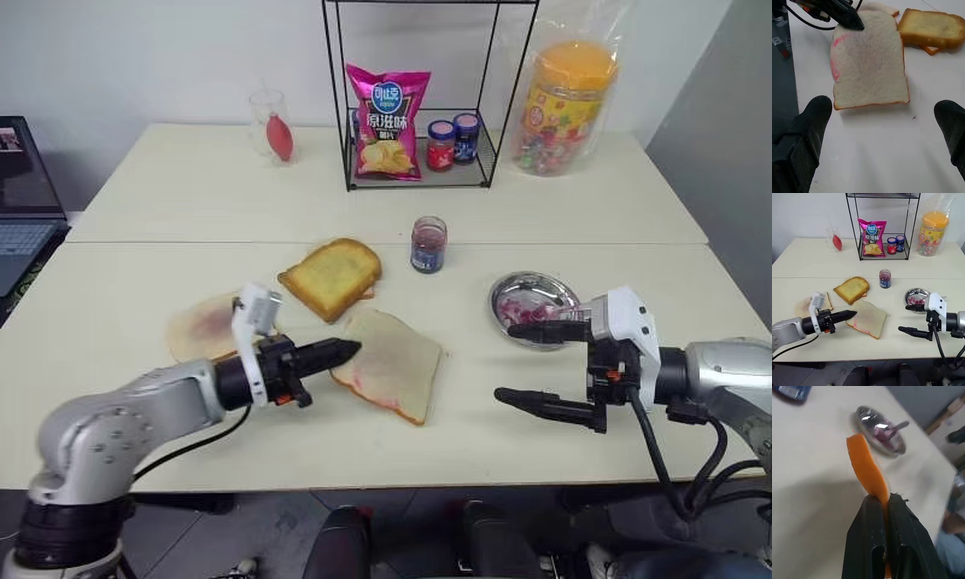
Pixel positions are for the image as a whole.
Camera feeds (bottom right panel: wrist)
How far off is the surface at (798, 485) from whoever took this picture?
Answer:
17.2 centimeters
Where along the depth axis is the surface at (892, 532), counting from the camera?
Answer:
6.7 centimeters
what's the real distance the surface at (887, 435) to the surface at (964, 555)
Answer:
78.6 centimeters
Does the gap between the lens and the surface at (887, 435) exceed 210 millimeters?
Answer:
yes
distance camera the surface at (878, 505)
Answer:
7.6 centimeters
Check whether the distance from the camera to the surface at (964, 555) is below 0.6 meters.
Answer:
no
